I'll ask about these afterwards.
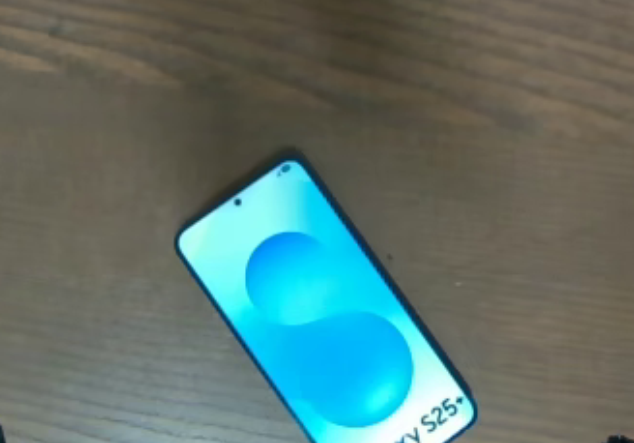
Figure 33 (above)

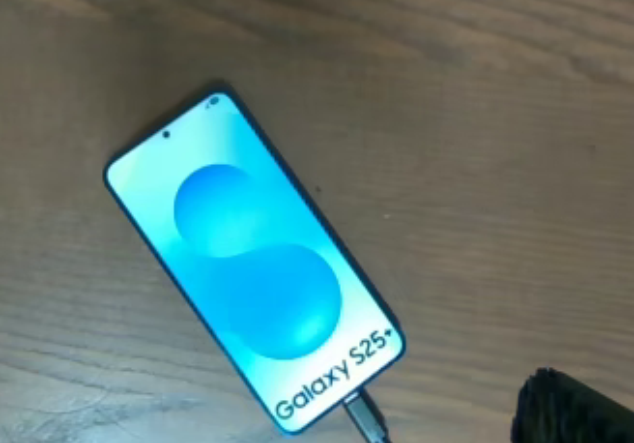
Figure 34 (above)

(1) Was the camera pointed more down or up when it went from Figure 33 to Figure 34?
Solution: down
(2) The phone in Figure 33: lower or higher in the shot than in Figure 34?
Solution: lower
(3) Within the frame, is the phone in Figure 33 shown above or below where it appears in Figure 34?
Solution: below
